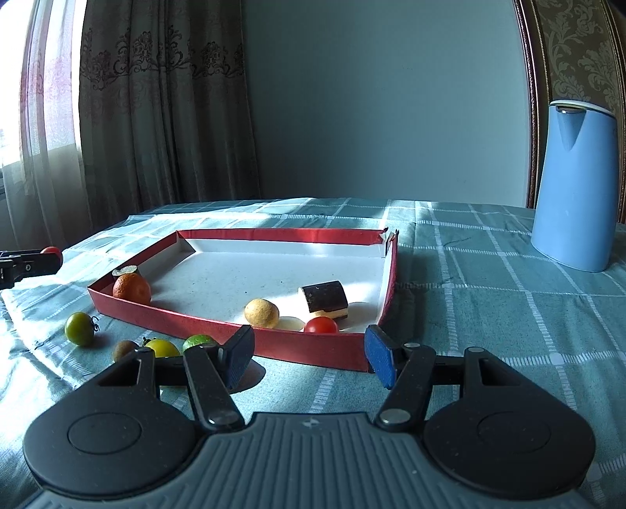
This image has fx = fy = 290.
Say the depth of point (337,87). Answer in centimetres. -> About 105.7 cm
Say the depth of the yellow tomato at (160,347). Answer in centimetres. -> About 18.3 cm
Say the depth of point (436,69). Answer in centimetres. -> About 82.1 cm
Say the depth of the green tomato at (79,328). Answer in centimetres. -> About 21.8 cm
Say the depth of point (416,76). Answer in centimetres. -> About 87.7 cm
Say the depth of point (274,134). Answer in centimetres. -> About 130.0 cm
